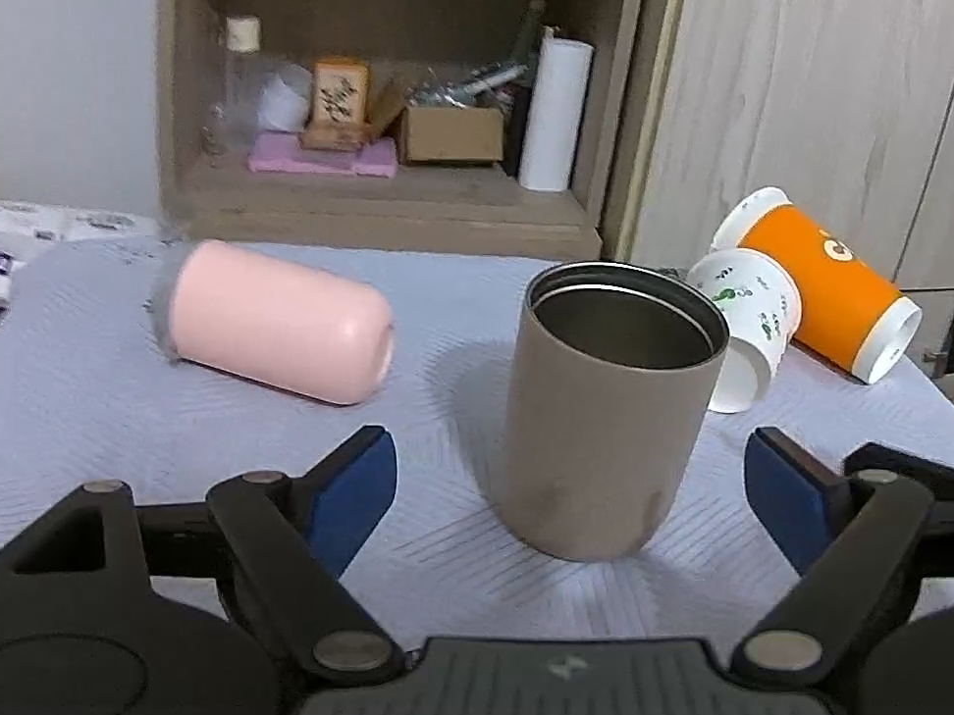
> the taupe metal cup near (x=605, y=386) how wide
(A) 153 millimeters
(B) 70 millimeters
B
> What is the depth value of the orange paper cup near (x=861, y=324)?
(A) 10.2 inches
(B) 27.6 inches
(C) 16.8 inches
C
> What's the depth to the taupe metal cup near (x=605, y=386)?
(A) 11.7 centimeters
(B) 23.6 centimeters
B
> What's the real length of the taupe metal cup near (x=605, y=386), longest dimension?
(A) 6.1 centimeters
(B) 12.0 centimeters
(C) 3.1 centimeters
B
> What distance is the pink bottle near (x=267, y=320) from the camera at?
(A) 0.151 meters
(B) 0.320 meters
B
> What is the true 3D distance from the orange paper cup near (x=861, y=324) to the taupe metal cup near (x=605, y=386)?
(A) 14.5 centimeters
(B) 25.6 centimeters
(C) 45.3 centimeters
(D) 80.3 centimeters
B
